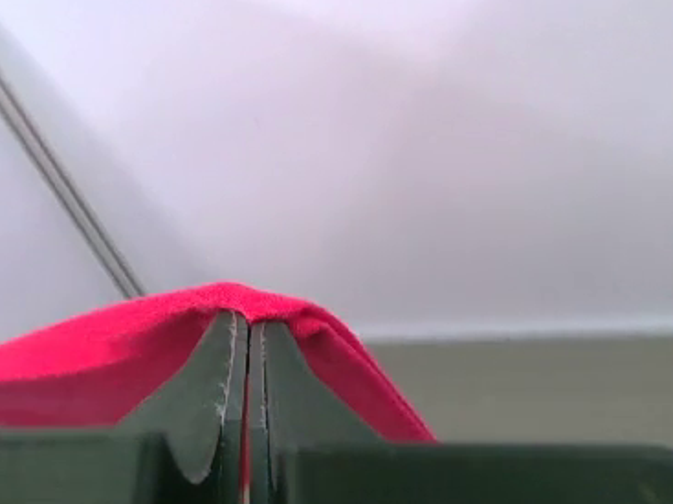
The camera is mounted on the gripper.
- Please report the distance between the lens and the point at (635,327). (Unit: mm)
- approximately 921 mm
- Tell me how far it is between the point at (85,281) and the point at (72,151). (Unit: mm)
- approximately 220 mm
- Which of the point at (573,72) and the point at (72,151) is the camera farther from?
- the point at (72,151)
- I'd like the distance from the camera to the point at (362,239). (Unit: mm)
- approximately 991 mm
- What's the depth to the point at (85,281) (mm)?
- approximately 1160 mm
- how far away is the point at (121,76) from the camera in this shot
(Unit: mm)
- approximately 952 mm
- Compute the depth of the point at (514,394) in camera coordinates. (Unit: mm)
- approximately 906 mm
